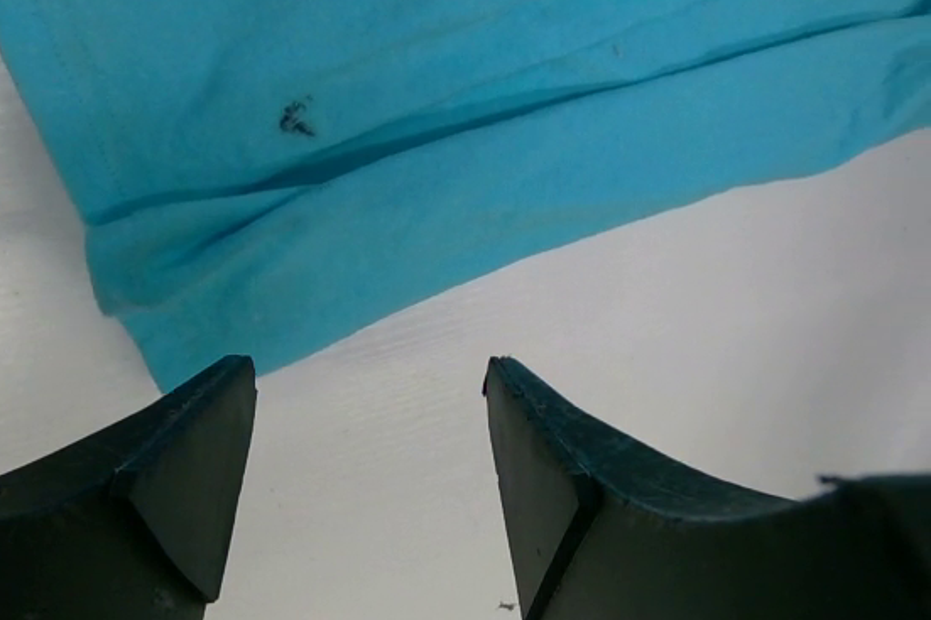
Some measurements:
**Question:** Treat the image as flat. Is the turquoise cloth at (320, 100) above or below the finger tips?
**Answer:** The turquoise cloth at (320, 100) appears above the finger tips in the image.

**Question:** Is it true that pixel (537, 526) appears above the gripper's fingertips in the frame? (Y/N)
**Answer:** N.

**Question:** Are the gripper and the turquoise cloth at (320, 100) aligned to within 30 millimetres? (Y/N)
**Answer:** Y

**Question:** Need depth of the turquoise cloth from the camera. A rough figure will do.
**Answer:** Estimated at 196 millimetres.

